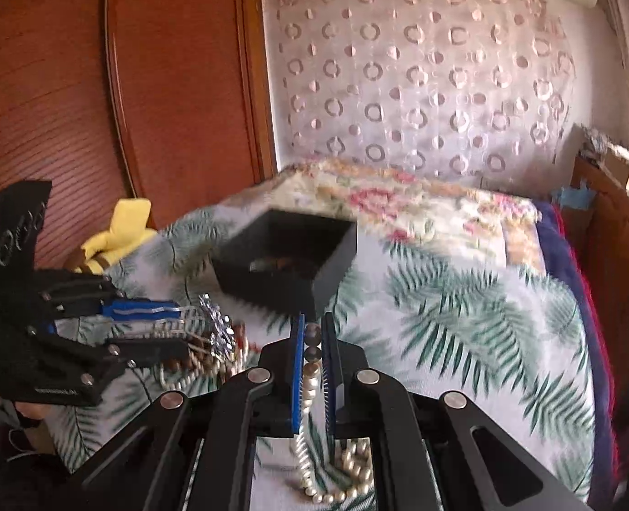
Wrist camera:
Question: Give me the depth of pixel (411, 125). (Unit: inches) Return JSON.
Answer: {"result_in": 70.8}

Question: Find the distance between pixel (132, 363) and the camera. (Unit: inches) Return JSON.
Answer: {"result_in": 5.0}

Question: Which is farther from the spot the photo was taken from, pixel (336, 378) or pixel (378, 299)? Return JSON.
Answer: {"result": "pixel (378, 299)"}

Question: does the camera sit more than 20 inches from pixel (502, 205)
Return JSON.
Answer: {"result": true}

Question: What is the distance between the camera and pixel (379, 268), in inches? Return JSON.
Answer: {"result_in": 13.5}

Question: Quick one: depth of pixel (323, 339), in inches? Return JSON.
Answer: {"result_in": 4.0}

